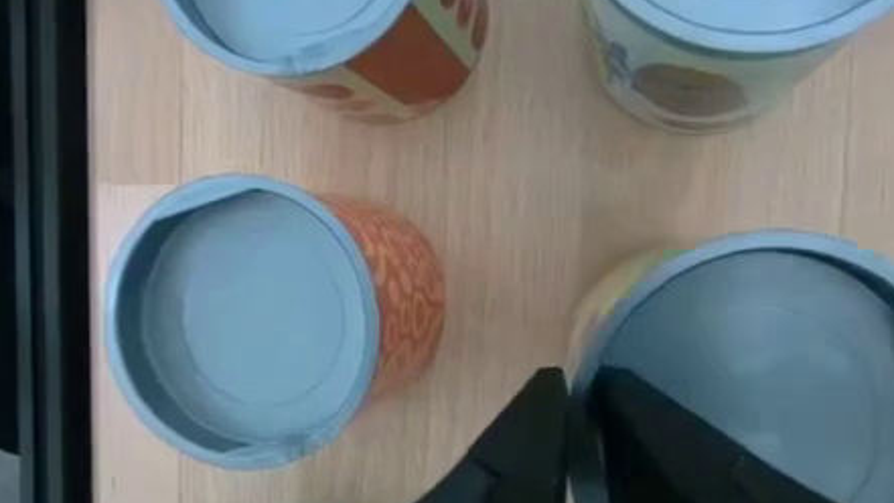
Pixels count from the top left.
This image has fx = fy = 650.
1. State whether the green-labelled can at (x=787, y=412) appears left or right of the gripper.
Right.
